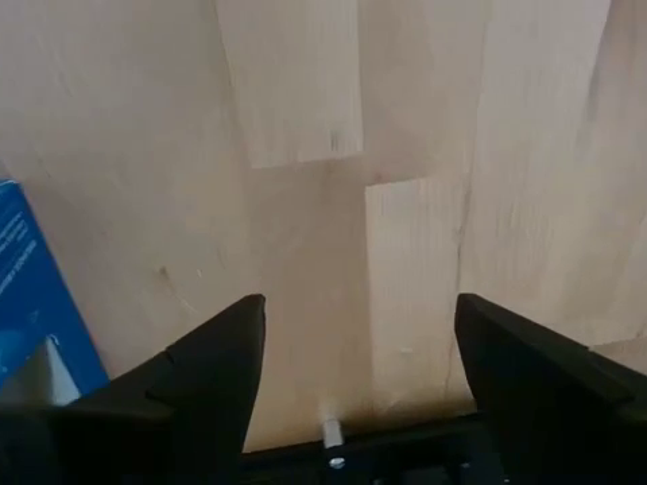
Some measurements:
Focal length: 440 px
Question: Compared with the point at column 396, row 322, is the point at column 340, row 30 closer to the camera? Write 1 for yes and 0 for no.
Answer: 1

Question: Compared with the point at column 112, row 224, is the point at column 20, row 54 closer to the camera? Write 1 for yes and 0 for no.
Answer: 1

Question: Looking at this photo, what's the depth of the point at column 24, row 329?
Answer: About 16.4 cm

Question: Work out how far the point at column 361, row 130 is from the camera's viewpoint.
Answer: About 17.4 cm

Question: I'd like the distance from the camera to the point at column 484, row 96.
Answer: About 17.1 cm

